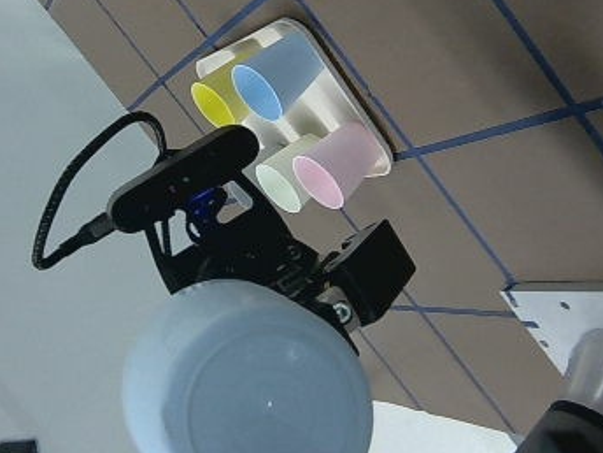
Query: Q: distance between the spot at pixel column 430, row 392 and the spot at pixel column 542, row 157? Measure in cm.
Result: 68.8
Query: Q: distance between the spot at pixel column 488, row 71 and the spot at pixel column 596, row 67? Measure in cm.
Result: 11.0
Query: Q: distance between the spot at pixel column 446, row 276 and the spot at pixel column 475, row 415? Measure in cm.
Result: 34.1
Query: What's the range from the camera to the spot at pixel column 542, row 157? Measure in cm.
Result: 76.9
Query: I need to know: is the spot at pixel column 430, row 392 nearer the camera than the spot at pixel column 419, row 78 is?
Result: No.
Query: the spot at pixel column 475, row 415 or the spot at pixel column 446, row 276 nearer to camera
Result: spot at pixel column 446, row 276
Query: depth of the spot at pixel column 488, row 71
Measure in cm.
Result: 73.8
